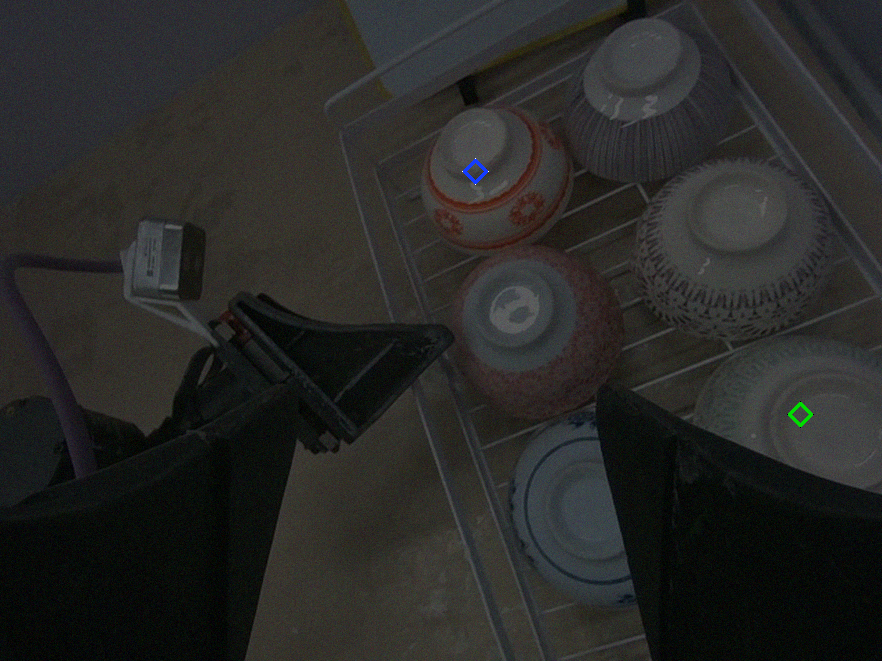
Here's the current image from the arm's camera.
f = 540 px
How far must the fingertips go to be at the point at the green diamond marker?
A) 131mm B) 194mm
B) 194mm
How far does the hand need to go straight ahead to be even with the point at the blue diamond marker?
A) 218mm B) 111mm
A) 218mm
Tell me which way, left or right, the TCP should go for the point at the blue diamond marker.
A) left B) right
B) right
